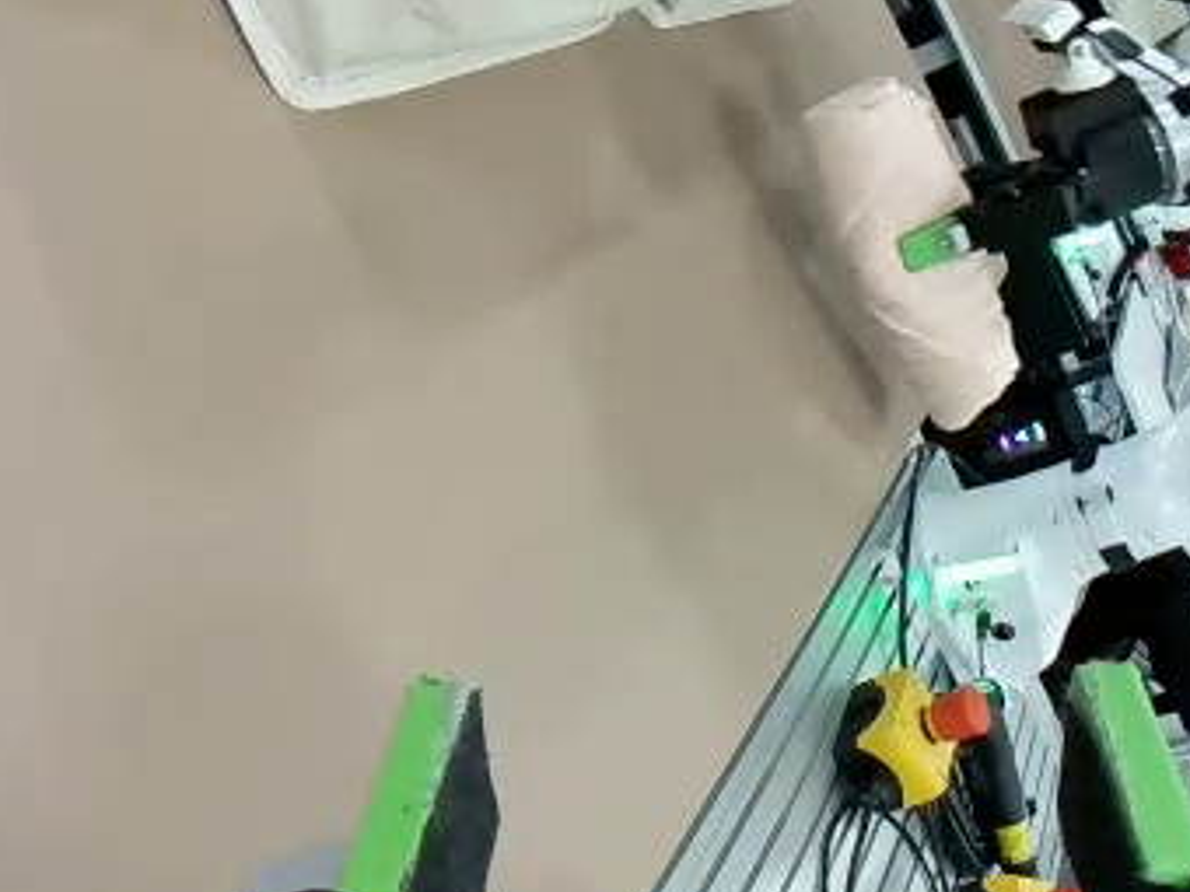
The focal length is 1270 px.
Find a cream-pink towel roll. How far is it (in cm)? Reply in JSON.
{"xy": [890, 180], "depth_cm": 74.6}
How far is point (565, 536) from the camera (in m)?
0.482
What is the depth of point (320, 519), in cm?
37.6
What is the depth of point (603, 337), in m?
0.556
